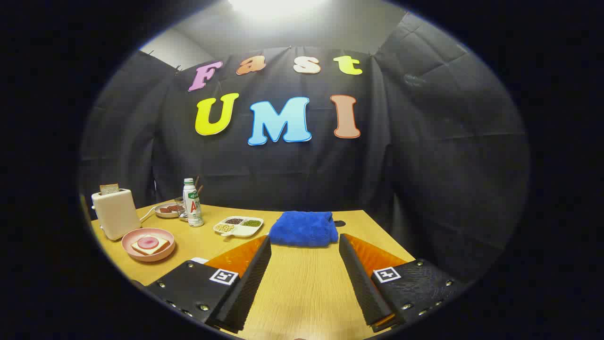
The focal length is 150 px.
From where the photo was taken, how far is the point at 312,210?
84.7 centimetres

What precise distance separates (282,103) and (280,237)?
808 mm

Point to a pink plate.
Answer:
[148, 244]

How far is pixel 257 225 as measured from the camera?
504mm

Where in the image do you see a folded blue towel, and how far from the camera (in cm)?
[303,228], 40.9 cm

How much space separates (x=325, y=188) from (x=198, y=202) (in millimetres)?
638

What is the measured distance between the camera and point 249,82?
0.80 m

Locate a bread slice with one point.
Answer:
(109, 189)

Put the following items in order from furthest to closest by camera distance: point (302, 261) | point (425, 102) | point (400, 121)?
point (400, 121)
point (425, 102)
point (302, 261)

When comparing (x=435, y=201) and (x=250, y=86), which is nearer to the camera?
(x=435, y=201)

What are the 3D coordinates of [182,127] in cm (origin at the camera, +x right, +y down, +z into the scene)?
(-87.4, -39.6, 76.8)

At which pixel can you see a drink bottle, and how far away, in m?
(192, 203), 0.454 m

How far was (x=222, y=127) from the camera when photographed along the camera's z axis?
0.80 m

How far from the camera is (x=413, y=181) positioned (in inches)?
26.88

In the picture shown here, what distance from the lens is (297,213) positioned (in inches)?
20.17

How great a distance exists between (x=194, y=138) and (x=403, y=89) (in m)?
1.37

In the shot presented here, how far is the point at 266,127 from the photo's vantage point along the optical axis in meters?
0.81

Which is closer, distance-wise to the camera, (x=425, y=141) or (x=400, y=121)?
(x=425, y=141)

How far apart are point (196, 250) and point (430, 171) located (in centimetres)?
98.6

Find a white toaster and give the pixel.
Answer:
(115, 212)

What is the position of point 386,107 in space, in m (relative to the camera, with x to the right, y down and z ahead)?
(0.504, -0.500, 0.794)

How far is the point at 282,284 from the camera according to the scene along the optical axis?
22.3cm

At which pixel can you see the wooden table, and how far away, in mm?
(302, 288), 212 mm
